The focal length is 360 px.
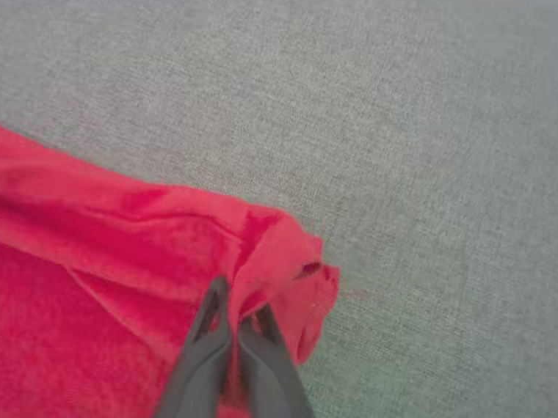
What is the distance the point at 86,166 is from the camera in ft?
0.446

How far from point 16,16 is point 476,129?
9.65 inches

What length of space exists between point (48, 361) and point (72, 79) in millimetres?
130

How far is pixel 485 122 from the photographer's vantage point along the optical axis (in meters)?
0.196

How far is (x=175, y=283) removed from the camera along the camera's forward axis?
0.408ft

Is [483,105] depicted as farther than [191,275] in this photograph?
Yes

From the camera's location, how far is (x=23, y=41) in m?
0.173

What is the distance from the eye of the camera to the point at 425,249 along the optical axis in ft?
0.533

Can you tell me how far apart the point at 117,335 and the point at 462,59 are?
221 mm

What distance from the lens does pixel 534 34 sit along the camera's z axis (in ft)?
0.769

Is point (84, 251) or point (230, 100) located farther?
point (230, 100)

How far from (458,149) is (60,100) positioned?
0.625 ft

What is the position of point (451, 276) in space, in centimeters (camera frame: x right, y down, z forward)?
(7.1, 2.8, 16.0)

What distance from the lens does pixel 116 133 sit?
0.526 feet

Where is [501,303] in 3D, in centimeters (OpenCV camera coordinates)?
(8.9, 3.9, 15.8)

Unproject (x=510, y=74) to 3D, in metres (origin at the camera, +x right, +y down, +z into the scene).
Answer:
(0.124, -0.073, 0.216)

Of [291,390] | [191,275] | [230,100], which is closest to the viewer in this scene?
[291,390]

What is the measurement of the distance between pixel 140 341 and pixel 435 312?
115mm

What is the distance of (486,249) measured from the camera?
0.167m

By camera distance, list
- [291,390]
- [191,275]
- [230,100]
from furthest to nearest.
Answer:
[230,100], [191,275], [291,390]

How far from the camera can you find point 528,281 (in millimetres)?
164

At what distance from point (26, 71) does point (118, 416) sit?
6.47 inches
